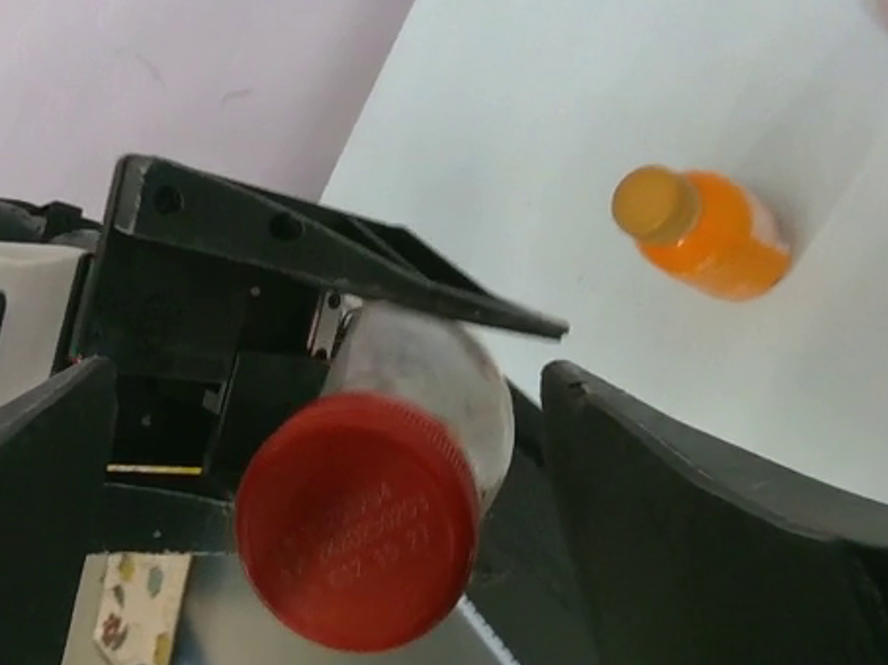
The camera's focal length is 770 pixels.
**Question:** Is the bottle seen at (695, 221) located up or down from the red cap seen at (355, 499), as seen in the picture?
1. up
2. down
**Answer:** 1

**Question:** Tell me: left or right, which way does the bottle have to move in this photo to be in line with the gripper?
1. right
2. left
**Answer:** 2

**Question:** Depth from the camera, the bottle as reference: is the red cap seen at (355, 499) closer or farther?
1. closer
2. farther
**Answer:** 1

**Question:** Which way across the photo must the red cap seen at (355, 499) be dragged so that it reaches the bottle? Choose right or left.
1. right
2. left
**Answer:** 1

